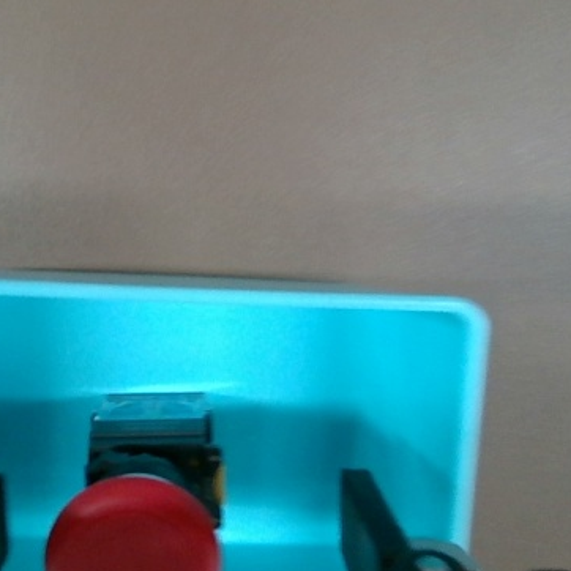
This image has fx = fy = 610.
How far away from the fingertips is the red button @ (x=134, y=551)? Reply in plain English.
From the end effector fingertips to the red button @ (x=134, y=551) it is 38 mm.
